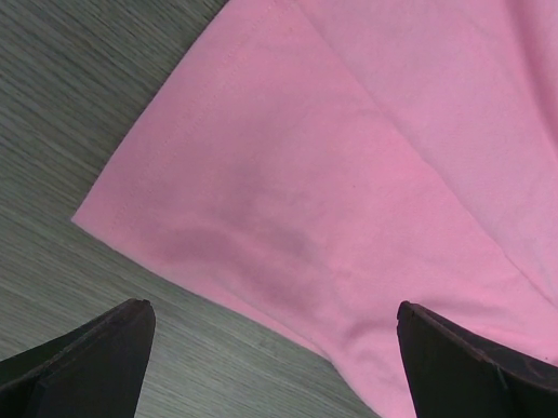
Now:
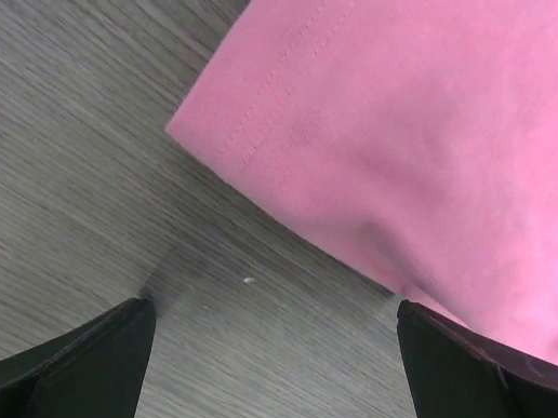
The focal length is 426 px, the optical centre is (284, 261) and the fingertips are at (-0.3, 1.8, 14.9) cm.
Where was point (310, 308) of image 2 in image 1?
[184, 333]
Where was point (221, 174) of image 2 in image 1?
[111, 245]
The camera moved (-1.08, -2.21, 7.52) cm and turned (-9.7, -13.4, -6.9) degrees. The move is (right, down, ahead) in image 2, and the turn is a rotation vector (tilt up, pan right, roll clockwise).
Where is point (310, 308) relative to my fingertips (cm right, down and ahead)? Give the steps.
Same point in image 1: (184, 333)
Lens distortion: small
Corrected for the turn = (184, 333) rotated by (9.7, 13.4, 6.9) degrees = (283, 253)
Disparity in y = 253 − 308 = -55 px
Pixels from centre = 253 − 261 = -8 px
Depth = (focal length × move down − pixels from centre × move ahead) ÷ disparity = (426 × (-2.21) − (-8) × 7.52) ÷ (-55) = (-941.46 − (-60.16)) ÷ (-55) = -881.3 ÷ (-55) = 16.0 cm
Right of the camera = (x − centre x) × depth ÷ focal length = (310 − 284) × 16.0 ÷ 426 = 1.0 cm
Down from the camera = (y − centre y) × depth ÷ focal length = (308 − 261) × 16.0 ÷ 426 = 1.8 cm
Offset = (right, down, depth) − fingertips = (1.0, 1.8, 16.0) − (-0.3, 1.8, 14.9) = (1.3, 0.0, 1.1) cm
Between the fingers? maybe
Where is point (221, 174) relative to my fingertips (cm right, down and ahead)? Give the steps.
Same point in image 1: (111, 245)
Lens distortion: small, but there's too little parallax to triangulate reliably
Depth by eye ≈ 13.0 cm
Right of the camera = (x − centre x) × depth ÷ focal length = (221 − 284) × 13.0 ÷ 426 = -1.9 cm
Down from the camera = (y − centre y) × depth ÷ focal length = (174 − 261) × 13.0 ÷ 426 = -2.7 cm
Offset = (right, down, depth) − fingertips = (-1.9, -2.7, 13.0) − (-0.3, 1.8, 14.9) = (-1.6, -4.5, -1.9) cm
Between the fingers? no
